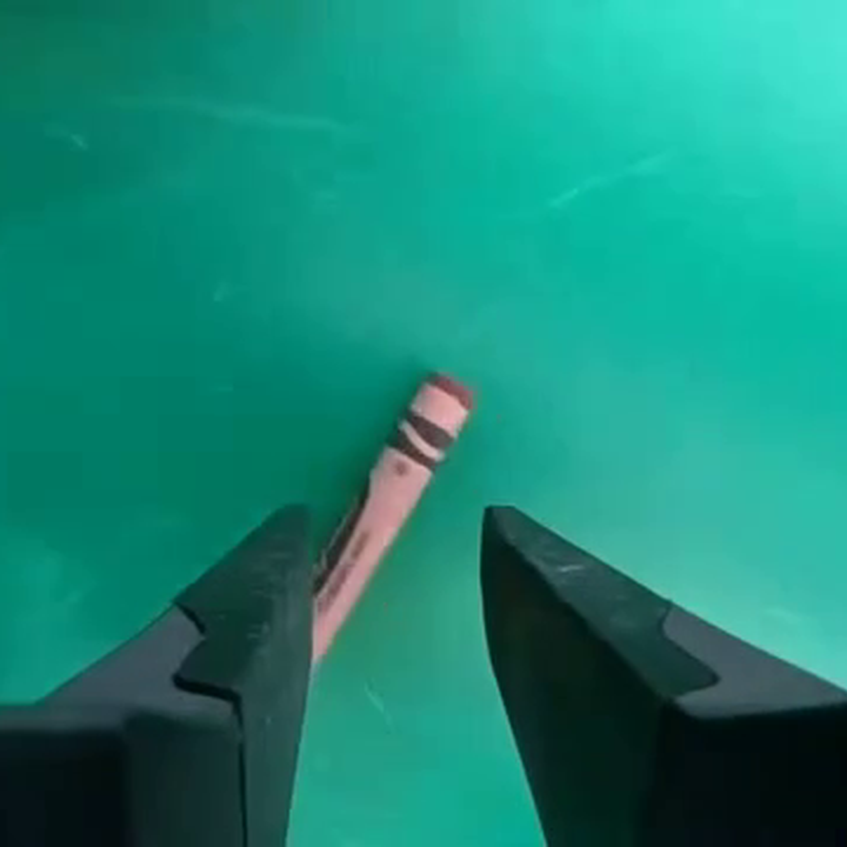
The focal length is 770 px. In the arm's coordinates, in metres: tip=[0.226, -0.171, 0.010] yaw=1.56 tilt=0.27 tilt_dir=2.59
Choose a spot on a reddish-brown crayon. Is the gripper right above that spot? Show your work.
Reddish-brown crayon: at (394, 474)
Spot straight below the gripper: (395, 521)
Offset right in the picture ≈ 0.000 m
Offset up in the picture ≈ 0.008 m
Picture right, in the arm's axes = (cos(yaw), sin(yaw)) = (cos(1.56), sin(1.56)) = (0.011, 1.000)
Picture up, in the arm's axes = (-sin(yaw), cos(yaw)) = (-1.000, 0.011)
Move = offset right · picture right + offset up · picture up = 0.000 · (0.011, 1.000) + 0.008 · (-1.000, 0.011) = (-0.008, 0.000) m
Target = tip + move = (0.226, -0.171) + (-0.008, 0.000) = (0.218, -0.171) m
Length of the move = √((-0.008)² + 0.000²) = 0.008 m
Lined up (within 0.02 m)? 0.008 < 0.02, so yes
